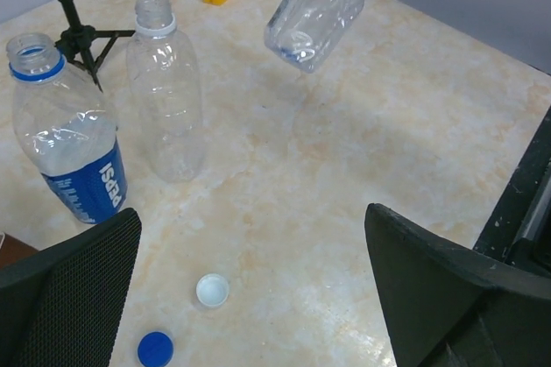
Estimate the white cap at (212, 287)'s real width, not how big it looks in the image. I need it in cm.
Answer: 3.2
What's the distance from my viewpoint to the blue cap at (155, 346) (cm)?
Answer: 33.1
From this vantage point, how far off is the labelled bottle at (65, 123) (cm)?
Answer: 25.1
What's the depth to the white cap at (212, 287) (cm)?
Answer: 36.9
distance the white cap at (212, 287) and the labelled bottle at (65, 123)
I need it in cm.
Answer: 20.8
